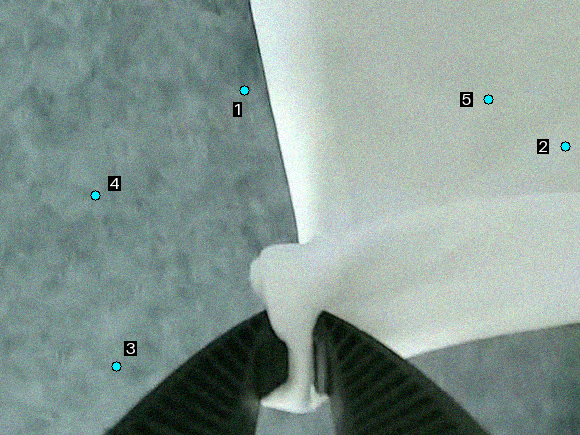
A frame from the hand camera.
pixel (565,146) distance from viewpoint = 17 cm
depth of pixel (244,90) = 18 cm
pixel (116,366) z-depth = 22 cm
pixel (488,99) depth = 17 cm
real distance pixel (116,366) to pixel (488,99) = 17 cm
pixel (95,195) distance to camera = 20 cm
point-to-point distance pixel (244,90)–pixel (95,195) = 7 cm
